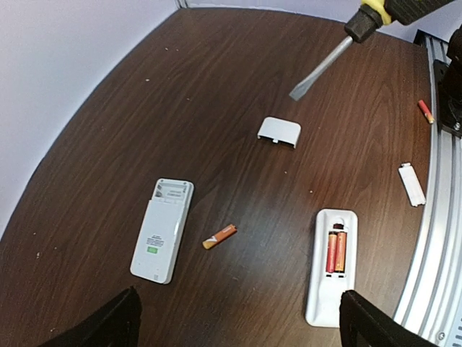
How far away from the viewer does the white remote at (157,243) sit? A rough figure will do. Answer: 28 centimeters
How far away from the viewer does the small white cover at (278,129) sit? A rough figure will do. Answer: 33 centimeters
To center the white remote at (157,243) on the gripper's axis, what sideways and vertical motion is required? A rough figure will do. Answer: left 10 centimeters, down 10 centimeters
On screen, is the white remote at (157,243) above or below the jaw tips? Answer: above
